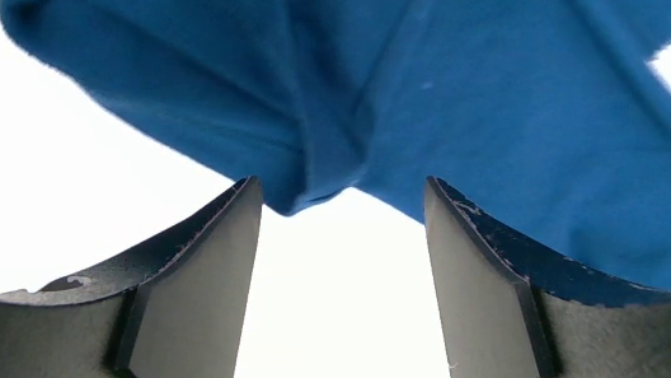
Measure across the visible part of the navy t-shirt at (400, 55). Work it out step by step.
Physical span ≈ 24.2 cm
Opposite edges: (32, 55), (653, 55)
Apparent span = 653 − 32 = 621 px
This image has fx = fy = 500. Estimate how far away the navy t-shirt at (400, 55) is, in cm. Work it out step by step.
Distance from the camera = focal length × physical span ÷ apparent span = 500 × 24.2 ÷ 621 = 19.5 cm
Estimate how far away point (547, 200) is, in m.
0.225
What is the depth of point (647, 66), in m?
0.217
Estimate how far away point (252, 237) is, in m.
0.137
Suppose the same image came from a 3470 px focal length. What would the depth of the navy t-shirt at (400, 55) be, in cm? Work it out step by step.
Distance from the camera = focal length × physical span ÷ apparent span = 3470 × 24.2 ÷ 621 = 135.2 cm
